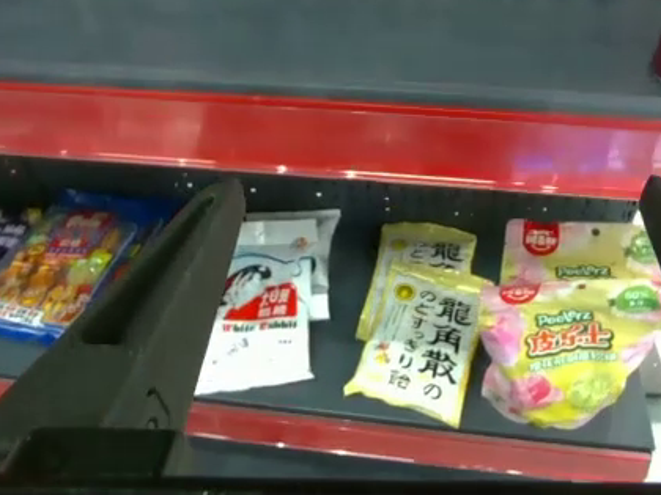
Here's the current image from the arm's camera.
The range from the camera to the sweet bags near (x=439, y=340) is 61.2 cm.
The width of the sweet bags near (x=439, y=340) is 11.9 cm.
